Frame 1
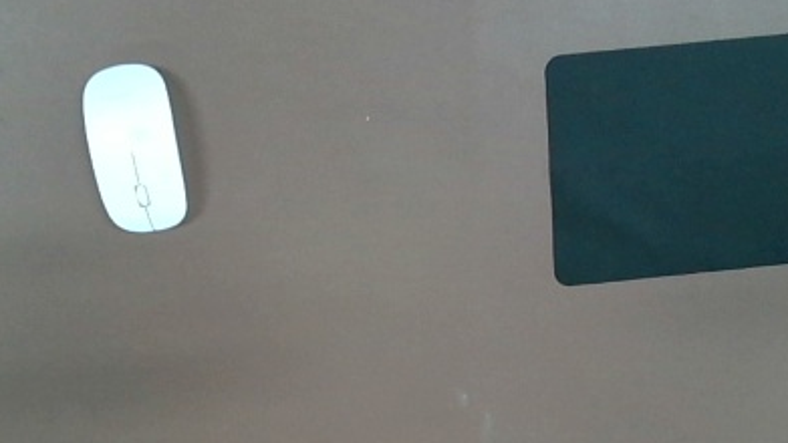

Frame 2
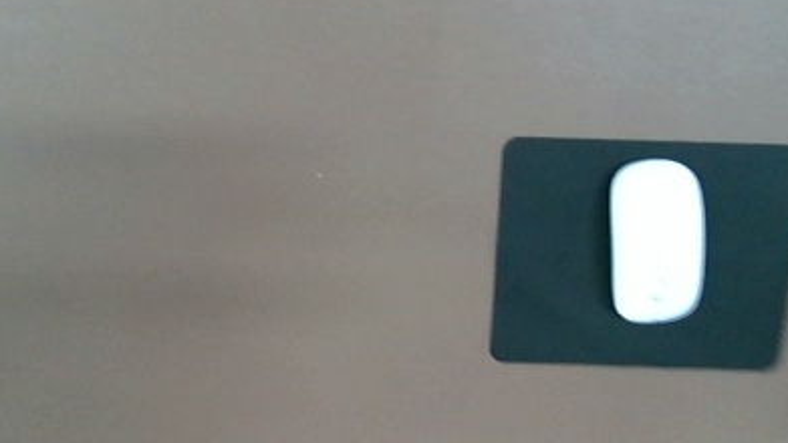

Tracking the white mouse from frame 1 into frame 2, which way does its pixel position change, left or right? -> right
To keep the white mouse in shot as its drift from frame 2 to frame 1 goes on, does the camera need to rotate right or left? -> left
